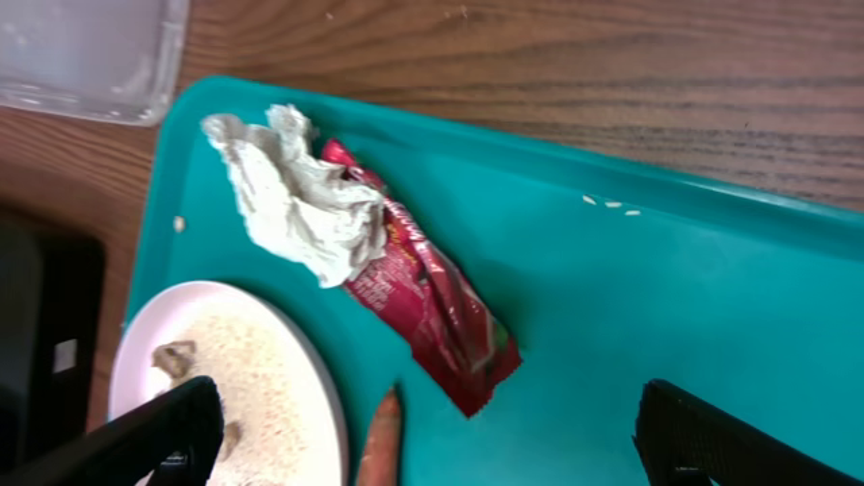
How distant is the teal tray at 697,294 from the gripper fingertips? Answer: Distance from the fingertips to the teal tray at 697,294: 13.6 centimetres.
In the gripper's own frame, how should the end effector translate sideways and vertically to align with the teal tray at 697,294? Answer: To center the teal tray at 697,294 on the tool axis, the gripper moves 10.8 centimetres right and 2.2 centimetres down.
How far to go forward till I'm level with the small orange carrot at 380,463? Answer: For the fingertips to be even with the small orange carrot at 380,463, the arm must advance 7.9 centimetres.
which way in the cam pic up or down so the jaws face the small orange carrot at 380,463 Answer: To point right at the small orange carrot at 380,463, the image-frame shift for the gripper is down.
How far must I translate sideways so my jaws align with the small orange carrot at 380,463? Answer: Taken left-right from the claw, the small orange carrot at 380,463 is located 2.4 centimetres left.
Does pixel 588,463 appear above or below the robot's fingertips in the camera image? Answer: Pixel 588,463 appears below the robot's fingertips in the camera image.
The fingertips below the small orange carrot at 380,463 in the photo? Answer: No.
